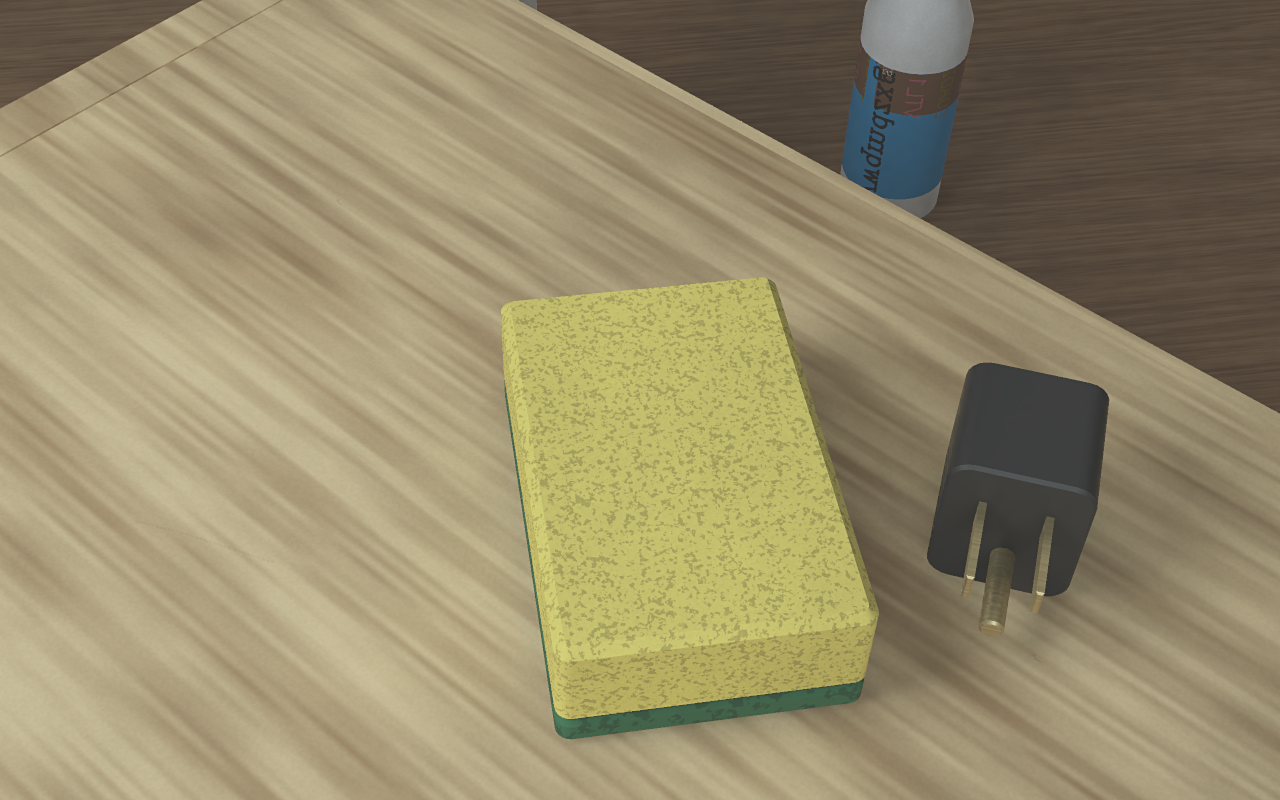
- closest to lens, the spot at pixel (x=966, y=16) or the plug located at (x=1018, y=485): The plug located at (x=1018, y=485)
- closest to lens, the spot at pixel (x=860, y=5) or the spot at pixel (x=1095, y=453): The spot at pixel (x=1095, y=453)
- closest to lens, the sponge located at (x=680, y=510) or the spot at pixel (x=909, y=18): The sponge located at (x=680, y=510)
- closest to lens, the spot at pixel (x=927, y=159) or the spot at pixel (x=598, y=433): The spot at pixel (x=598, y=433)
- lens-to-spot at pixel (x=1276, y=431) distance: 365mm
